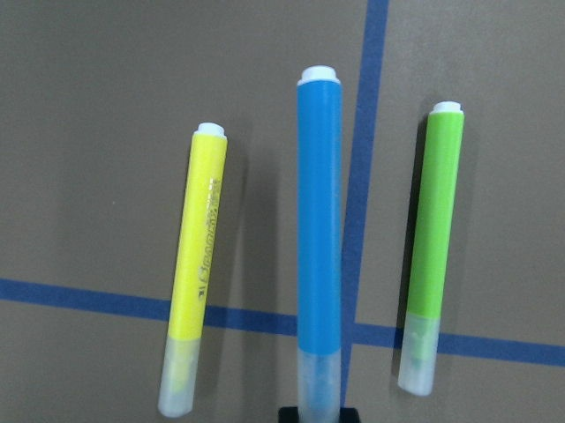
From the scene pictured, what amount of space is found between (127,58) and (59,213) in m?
0.08

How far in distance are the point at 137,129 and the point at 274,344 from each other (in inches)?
4.78

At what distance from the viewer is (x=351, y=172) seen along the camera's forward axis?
0.19m

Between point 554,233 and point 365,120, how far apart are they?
10.6cm

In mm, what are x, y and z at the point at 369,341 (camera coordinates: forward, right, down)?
(195, 41, 63)

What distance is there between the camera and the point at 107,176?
194 millimetres

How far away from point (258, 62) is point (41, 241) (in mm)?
135

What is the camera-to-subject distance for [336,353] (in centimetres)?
13.5

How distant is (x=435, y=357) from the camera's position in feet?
0.64

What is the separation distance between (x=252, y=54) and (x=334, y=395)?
5.97 inches

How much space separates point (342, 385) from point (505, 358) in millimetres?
80

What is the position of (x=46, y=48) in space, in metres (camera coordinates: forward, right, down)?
(0.194, -0.113, -0.077)

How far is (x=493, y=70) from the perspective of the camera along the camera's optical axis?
0.638 feet

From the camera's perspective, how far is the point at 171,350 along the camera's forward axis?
0.18 metres

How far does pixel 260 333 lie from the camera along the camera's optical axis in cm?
19.5

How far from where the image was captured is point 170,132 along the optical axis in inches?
7.65

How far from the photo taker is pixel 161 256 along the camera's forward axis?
194 millimetres

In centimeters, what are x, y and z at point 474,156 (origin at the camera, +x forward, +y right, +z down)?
(19.5, 9.2, -2.6)
